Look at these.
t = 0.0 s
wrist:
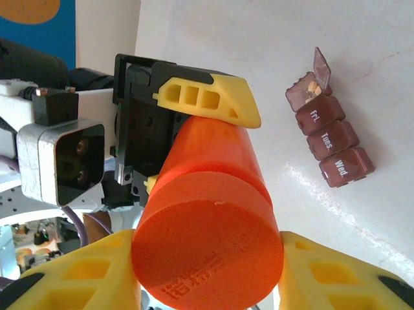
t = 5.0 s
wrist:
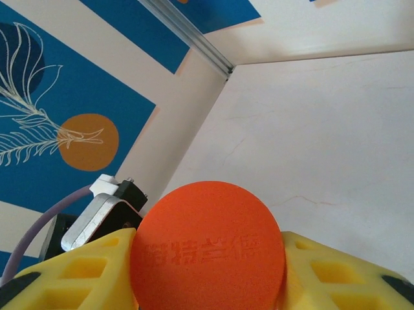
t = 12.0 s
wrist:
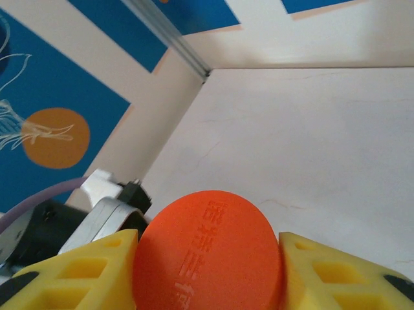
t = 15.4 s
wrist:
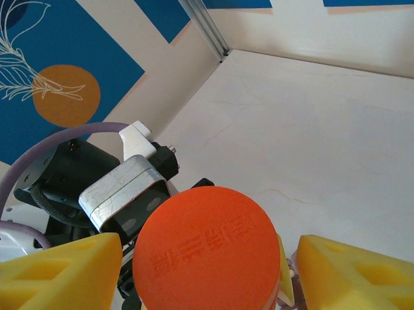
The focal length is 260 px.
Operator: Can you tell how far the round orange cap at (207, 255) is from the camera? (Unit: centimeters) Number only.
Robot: 8.1
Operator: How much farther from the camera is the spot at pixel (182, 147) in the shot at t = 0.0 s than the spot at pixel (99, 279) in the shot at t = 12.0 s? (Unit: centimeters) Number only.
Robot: 5.4
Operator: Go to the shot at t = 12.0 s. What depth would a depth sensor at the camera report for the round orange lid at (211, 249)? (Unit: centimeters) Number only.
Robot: 7.9
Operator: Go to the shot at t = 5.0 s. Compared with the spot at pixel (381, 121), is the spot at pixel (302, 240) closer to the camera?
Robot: yes
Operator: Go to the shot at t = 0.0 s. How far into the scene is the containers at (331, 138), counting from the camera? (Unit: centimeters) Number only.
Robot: 24.3
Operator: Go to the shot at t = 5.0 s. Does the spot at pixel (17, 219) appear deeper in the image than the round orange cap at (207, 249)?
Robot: yes
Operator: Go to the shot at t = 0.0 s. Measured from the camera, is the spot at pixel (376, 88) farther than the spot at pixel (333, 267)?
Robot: yes
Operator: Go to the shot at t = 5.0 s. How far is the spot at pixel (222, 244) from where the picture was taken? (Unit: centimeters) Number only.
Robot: 7.5
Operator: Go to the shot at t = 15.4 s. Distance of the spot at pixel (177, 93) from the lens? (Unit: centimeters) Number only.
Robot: 82.2
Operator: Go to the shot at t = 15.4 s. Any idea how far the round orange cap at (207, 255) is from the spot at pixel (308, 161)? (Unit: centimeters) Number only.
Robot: 42.2
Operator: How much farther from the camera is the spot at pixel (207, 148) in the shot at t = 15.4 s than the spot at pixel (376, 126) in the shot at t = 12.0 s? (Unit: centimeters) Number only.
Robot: 22.4
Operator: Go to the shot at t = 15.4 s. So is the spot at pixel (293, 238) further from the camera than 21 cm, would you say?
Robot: yes
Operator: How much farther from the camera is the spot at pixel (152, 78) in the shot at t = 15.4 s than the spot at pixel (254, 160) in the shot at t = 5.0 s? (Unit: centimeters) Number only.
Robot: 20.2
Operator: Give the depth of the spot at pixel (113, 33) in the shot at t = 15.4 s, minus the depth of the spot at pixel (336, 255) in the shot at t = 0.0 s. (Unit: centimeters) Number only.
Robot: 56.9
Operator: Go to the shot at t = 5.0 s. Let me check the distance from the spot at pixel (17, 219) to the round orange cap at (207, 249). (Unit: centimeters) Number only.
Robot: 75.5
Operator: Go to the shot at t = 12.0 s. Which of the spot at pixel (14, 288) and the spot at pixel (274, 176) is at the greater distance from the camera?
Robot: spot at pixel (274, 176)
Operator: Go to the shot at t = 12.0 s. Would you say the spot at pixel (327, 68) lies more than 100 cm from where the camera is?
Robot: no
